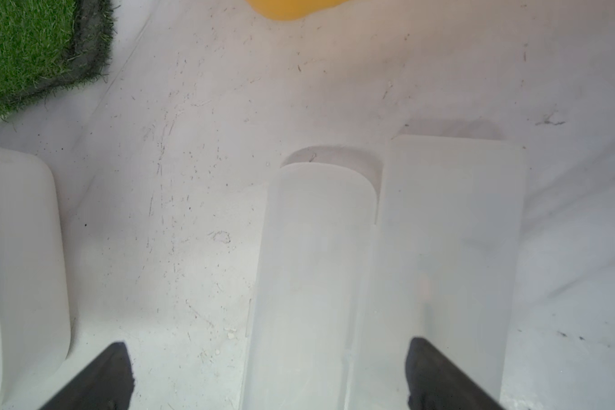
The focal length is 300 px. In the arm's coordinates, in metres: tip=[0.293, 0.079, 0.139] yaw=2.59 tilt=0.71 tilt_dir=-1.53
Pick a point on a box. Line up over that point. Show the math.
Box: at (24, 248)
Going straight down, the gripper lands at: (344, 283)
Error right in the picture ≈ -0.291 m
Error up in the picture ≈ 0.013 m
Picture right, in the arm's axes = (cos(yaw), sin(yaw)) = (cos(2.59), sin(2.59)) = (-0.852, 0.524)
Picture up, in the arm's axes = (-sin(yaw), cos(yaw)) = (-0.524, -0.852)
Move = error right × picture right + error up × picture up = -0.291 × (-0.852, 0.524) + 0.013 × (-0.524, -0.852) = (0.241, -0.164) m
New position = tip + move = (0.293, 0.079) + (0.241, -0.164) = (0.534, -0.085) m
Length of the move = √(0.241² + (-0.164)²) = 0.292 m
Lined up already (within 0.02 m)? 0.292 ≥ 0.02, so no
